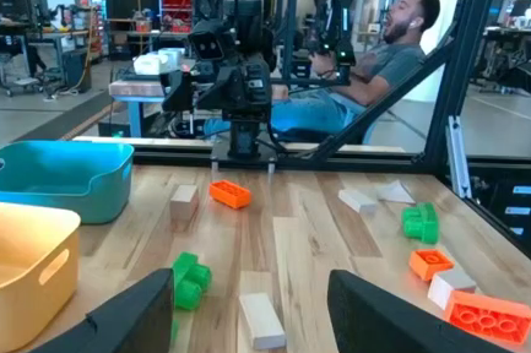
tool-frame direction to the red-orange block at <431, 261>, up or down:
Down.
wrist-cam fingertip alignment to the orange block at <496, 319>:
24.0 centimeters to the right, then 15.3 centimeters down.
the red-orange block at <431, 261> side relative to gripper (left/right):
Right.
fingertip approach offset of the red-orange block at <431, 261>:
30.5 centimeters.
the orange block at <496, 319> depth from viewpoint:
36.1 centimeters.
